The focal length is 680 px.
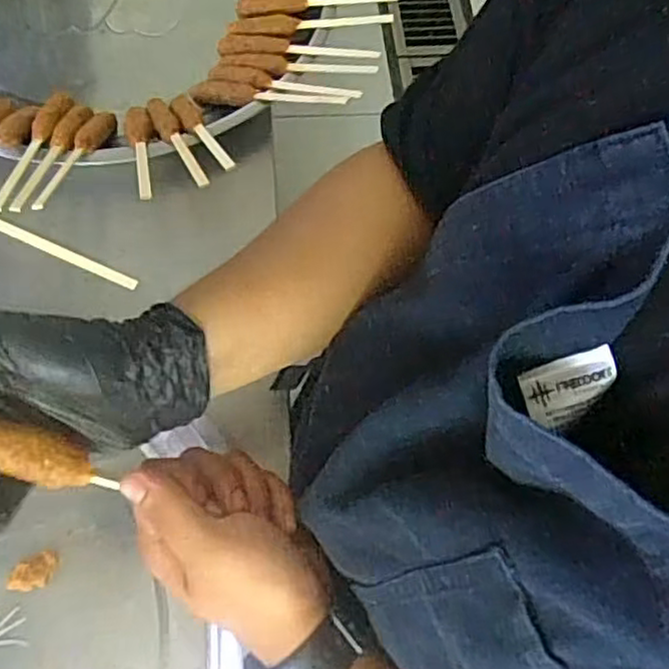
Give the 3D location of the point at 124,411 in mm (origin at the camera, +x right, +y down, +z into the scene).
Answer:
(-104, 35, 345)

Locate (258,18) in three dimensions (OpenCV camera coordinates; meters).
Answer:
(-0.080, -0.334, 0.671)

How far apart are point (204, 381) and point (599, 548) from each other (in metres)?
0.211

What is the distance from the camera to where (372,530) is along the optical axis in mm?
317

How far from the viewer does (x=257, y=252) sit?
39.0 centimetres

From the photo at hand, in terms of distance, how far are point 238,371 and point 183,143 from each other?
285 millimetres

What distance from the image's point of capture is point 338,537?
335 mm

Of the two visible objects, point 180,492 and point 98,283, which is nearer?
point 180,492

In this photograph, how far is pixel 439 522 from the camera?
10.82 inches

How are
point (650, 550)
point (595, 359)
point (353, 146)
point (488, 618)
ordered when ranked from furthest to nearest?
point (353, 146)
point (488, 618)
point (595, 359)
point (650, 550)

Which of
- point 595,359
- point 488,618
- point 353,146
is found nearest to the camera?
point 595,359

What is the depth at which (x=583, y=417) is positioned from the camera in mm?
236

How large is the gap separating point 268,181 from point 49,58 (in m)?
0.278

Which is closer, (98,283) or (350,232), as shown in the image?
(350,232)

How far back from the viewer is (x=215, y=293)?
37.2cm

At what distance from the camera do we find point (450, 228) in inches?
11.88

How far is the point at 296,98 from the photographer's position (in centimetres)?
60.7

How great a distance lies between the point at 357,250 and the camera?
396 millimetres

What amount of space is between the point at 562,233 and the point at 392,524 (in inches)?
5.54

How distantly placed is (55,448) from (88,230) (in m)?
0.314

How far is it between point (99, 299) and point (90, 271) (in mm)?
28

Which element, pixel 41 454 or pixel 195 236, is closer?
pixel 41 454

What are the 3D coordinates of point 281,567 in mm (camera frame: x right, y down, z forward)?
(-25, 106, 348)
